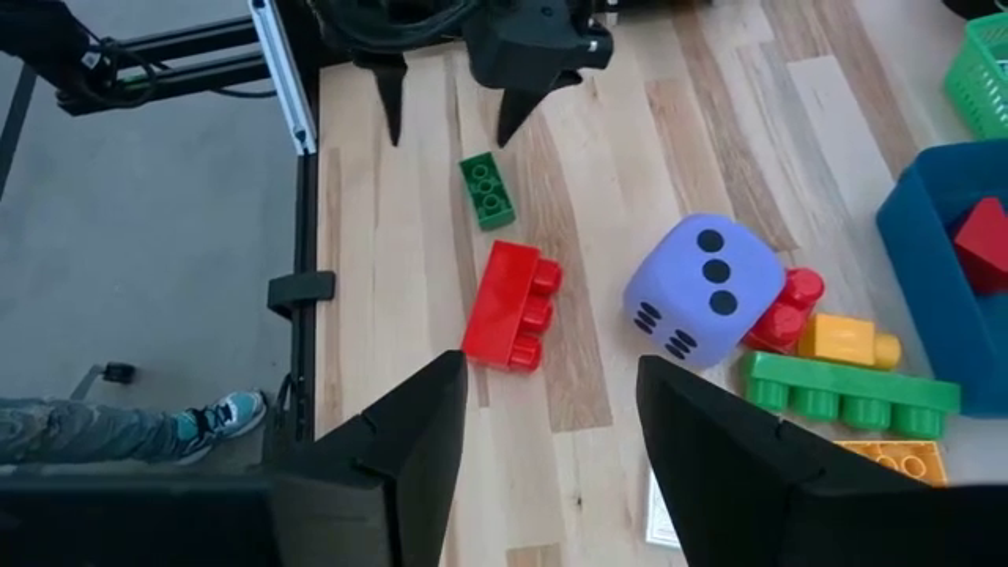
camera-nearest of the purple dice and the green brick at 484,183 - The purple dice.
width of the purple dice in scene - 10 cm.
measured distance the purple dice at 704,285 to the green brick at 484,183 - 20 cm.
